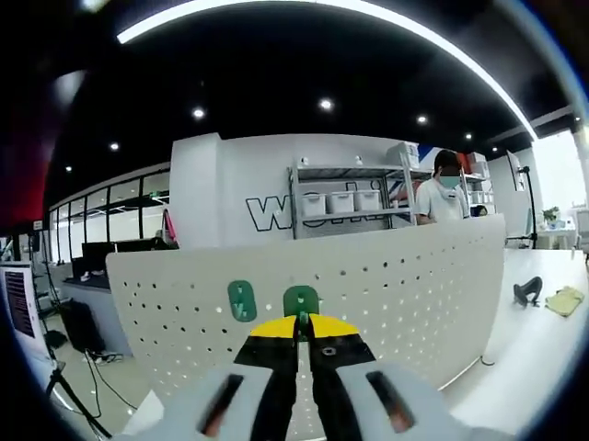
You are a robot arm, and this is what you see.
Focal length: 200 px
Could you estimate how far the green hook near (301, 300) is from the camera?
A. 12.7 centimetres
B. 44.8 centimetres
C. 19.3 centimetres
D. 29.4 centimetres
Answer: A. 12.7 centimetres
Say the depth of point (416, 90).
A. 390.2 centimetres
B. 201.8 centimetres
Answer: B. 201.8 centimetres
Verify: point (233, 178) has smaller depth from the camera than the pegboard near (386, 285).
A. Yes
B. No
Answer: B. No
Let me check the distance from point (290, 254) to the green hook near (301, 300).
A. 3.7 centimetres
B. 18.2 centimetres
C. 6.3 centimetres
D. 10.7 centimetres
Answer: C. 6.3 centimetres
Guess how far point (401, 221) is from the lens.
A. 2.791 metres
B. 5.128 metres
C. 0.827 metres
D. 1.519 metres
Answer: A. 2.791 metres
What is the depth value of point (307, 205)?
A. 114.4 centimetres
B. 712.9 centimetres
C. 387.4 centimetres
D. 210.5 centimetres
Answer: D. 210.5 centimetres
